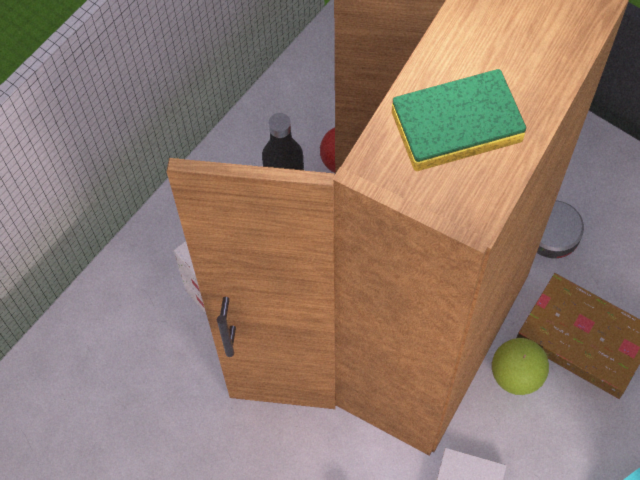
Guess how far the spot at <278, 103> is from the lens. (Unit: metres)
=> 1.89 m
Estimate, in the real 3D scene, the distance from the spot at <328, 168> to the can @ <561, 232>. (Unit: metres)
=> 0.37 m
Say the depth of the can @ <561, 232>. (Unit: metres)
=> 1.75 m
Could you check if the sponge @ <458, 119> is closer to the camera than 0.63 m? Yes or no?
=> No
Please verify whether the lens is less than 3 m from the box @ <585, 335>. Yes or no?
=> Yes
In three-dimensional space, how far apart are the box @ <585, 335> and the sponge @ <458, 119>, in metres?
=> 0.72 m
